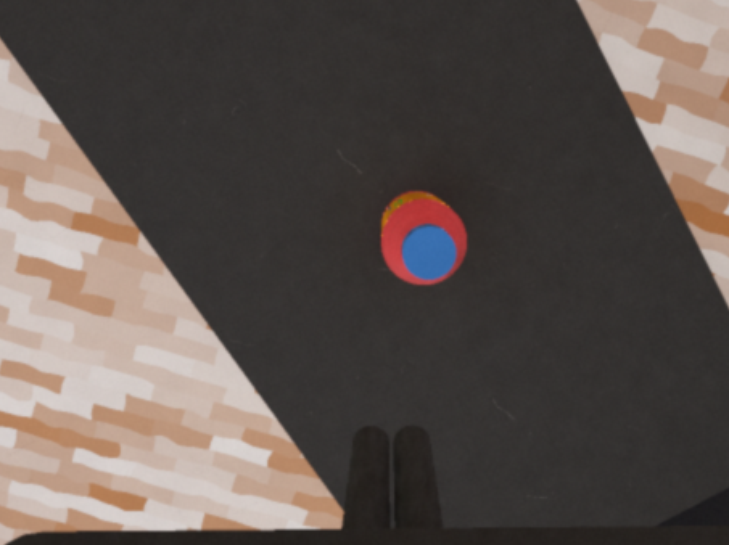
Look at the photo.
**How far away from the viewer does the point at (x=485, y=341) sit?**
43.5 centimeters.

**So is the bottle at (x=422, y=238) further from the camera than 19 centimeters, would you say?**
Yes.

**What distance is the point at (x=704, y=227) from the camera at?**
41.3 centimeters.

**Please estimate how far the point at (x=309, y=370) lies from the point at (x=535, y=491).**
21.6 centimeters.

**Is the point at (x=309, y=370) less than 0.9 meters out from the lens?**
Yes.

